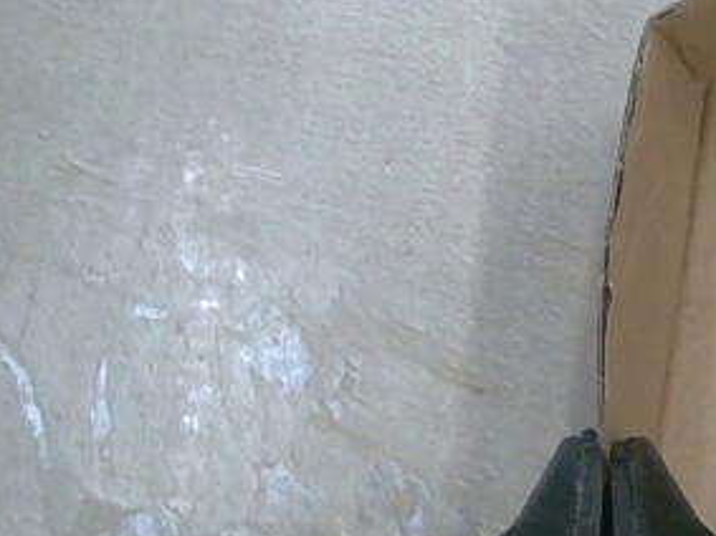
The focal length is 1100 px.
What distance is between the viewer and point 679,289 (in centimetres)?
17.3

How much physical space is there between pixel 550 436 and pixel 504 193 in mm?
42

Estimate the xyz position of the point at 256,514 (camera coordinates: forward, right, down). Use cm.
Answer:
(19.6, -1.6, 4.2)

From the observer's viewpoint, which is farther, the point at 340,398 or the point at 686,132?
the point at 340,398

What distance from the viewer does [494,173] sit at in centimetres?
18.5

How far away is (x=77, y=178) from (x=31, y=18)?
0.028 metres

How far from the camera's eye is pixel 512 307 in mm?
186

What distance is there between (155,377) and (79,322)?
1.6 centimetres

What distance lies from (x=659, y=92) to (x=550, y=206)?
3.8 centimetres

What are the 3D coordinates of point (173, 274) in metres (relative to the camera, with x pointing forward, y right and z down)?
(0.198, -0.029, 0.001)

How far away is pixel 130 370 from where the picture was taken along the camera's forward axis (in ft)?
0.655

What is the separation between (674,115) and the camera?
0.519 feet

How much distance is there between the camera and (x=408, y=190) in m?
0.189

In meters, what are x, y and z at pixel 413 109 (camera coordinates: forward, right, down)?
(0.188, 0.010, -0.027)

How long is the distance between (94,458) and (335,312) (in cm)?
4.8

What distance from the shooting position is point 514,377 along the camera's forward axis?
0.610 ft

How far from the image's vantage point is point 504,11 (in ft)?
0.605

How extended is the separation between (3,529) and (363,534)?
0.061 metres

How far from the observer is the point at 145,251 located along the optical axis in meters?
0.198
